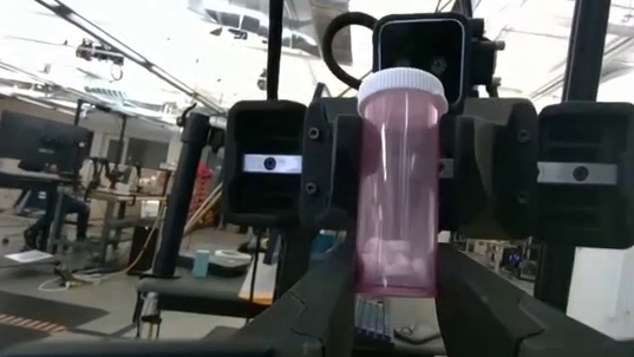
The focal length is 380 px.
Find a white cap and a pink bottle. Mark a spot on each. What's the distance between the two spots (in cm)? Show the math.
White cap: pixel (407, 78), depth ≈ 10.3 cm
Pink bottle: pixel (402, 101), depth ≈ 10.3 cm
Offset in the image plane ≈ 0.6 cm
Depth offset = 10.3 - 10.3 = 0.0 cm
Total distance = √(offset in the image plane² + depth offset²) = √(0.6² + 0.0²) = 0.6 cm
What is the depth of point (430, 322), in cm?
111.9
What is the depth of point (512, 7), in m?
3.16
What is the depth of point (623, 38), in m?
2.99
